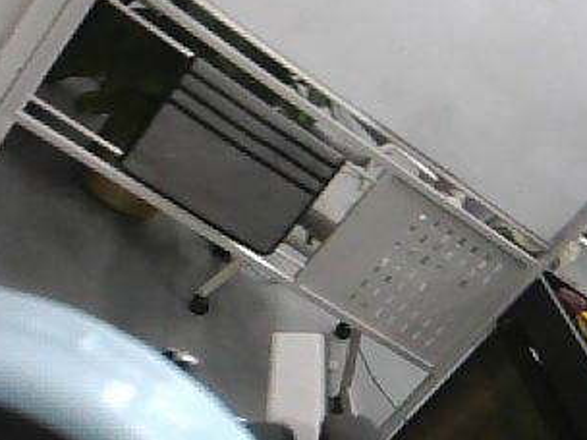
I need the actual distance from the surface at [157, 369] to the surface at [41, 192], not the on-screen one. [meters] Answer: around 2.675 m
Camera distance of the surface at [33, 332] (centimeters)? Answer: around 8.6 cm
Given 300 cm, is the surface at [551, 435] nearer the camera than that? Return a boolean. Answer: true
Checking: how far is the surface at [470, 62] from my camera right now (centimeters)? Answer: around 199.8 cm
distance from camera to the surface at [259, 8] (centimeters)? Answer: around 191.1 cm
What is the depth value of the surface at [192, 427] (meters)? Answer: around 0.086 m
